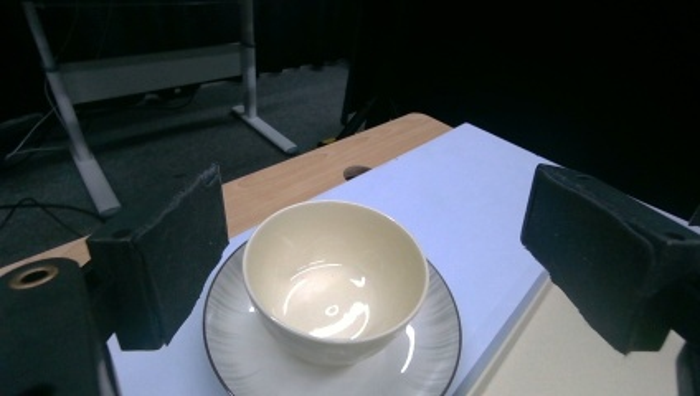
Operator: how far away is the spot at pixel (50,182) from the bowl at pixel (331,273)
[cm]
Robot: 156.6
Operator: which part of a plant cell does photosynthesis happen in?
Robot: The chloroplasts
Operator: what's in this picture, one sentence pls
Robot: A robot gripper's two dark fingers are on either side of a cream bowl resting on a plate.
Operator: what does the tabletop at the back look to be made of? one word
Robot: Wood
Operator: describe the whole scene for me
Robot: A cream bowl sits on a grey-white plate with a dark rim, on a white surface over a wooden table. Dark gripper fingers reach in from the left and right. The background is dim, with pale metal legs standing on a dark floor.
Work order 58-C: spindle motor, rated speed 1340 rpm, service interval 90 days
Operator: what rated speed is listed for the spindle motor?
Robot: The spindle motor's rated speed is listed as 1340 rpm.
